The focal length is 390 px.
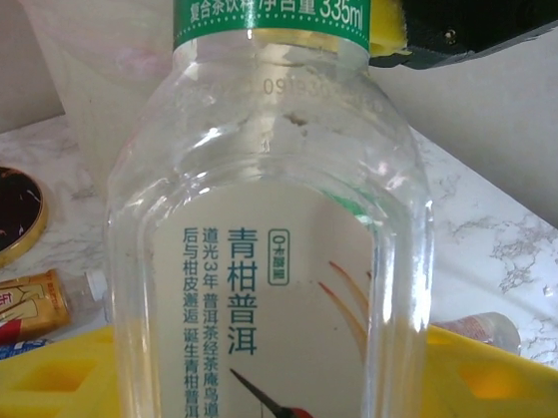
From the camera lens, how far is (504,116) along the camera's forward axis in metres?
0.651

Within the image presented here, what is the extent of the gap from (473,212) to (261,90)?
614 mm

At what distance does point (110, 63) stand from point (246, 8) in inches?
10.54

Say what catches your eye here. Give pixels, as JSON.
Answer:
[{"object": "clear bottle", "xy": [269, 280]}]

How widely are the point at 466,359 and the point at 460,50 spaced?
0.084 m

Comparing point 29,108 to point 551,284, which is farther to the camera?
point 29,108

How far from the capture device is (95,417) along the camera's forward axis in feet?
0.198

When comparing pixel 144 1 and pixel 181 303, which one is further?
pixel 144 1

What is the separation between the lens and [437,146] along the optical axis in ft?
2.431

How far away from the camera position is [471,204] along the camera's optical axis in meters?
0.609

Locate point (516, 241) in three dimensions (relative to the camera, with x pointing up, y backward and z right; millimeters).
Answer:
(-48, -572, 345)

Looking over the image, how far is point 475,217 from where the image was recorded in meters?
0.591

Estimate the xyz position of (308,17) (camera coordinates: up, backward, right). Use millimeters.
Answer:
(32, -65, 5)

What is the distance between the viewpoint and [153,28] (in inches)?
10.54

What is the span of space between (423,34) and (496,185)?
692 millimetres

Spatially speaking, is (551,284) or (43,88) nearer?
(551,284)

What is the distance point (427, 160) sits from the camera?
66.5cm

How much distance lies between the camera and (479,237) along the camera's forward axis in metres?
0.565
